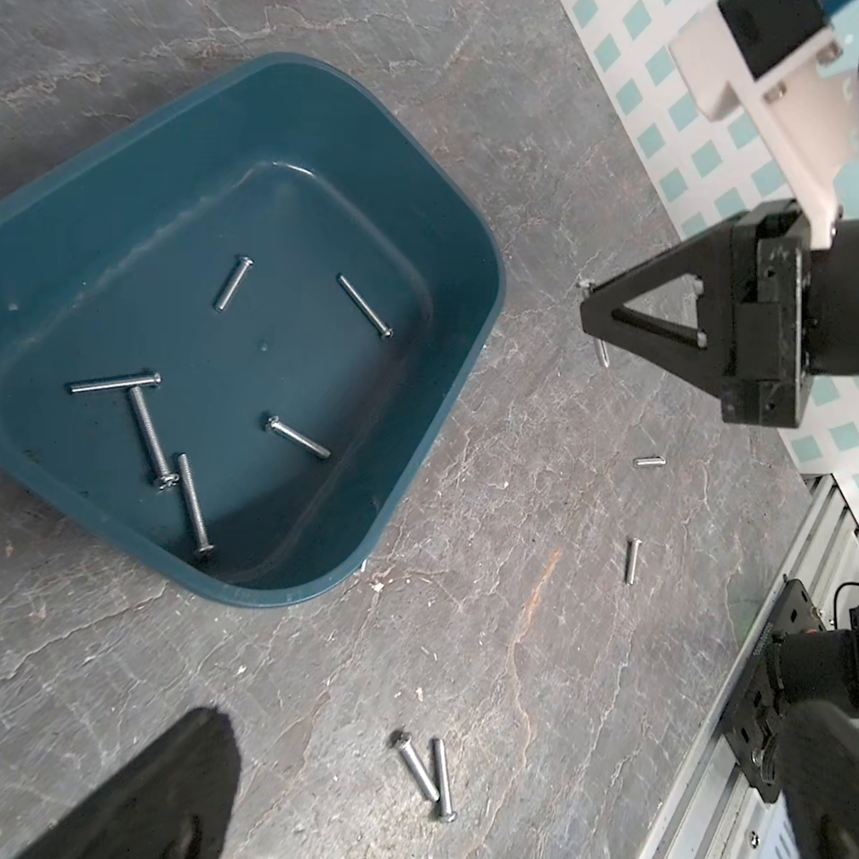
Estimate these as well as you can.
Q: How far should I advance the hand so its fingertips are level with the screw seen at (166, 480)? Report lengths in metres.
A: About 0.141 m.
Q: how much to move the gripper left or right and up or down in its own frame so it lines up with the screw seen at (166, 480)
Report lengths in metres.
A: 0.140 m to the left, 0.041 m down.
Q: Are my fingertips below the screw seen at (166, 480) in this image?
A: Yes.
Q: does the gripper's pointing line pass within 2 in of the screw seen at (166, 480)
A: No.
